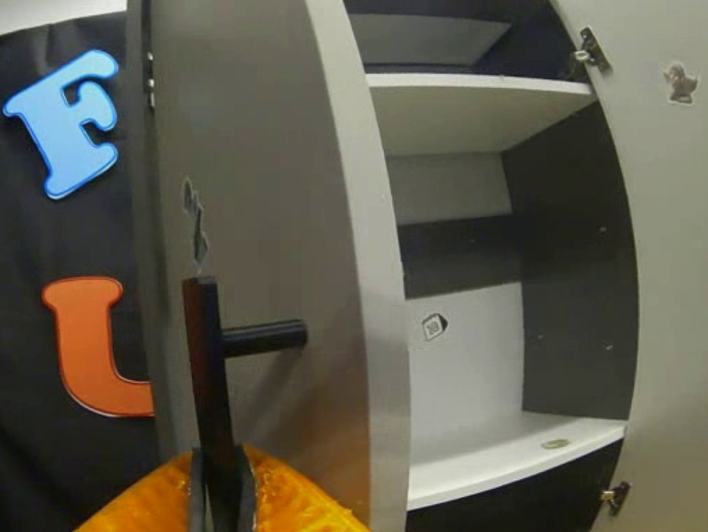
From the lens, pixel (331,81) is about 117 millimetres away.
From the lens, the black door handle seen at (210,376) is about 115 millimetres away.
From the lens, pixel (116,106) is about 684 millimetres away.
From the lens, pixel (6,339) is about 551 millimetres away.
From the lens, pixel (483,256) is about 648 millimetres away.
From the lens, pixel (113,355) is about 615 millimetres away.
